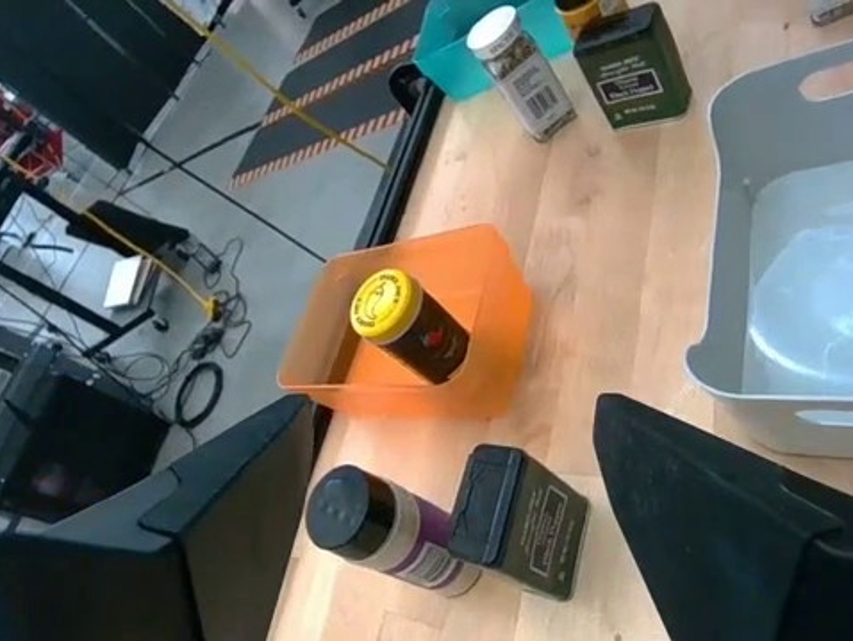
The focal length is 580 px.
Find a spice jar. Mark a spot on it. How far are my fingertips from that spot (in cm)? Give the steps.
Where the fingertips would meet: pixel (450, 428), depth ≈ 11.0 cm
Spice jar: pixel (505, 47), depth ≈ 45.0 cm
Forward = object depth - fingertip depth = 45.0 - 11.0 = 34.0 cm
Right of the fingertips ≈ 7.5 cm
Down from the fingertips ≈ -23.7 cm
Distance = √(forward² + right² + down²) = √(34.0² + 7.5² + (-23.7)²) = 42.1 cm
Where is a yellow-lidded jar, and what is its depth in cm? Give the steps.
Position in the image: (398, 318)
Edges: (391, 354), (429, 296)
Apparent span = √((429 - 391)² + (354 - 296)²) = 69 px
Physical span ≈ 4.3 cm
Distance = focal length × physical span / apparent span = 580 × 4.3 / 69 = 36.1 cm
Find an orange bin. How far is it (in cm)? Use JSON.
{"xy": [334, 368], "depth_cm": 50.2}
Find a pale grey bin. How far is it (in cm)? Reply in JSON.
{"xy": [827, 354], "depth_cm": 29.0}
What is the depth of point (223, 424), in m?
2.150
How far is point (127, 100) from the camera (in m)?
4.957
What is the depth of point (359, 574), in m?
0.401
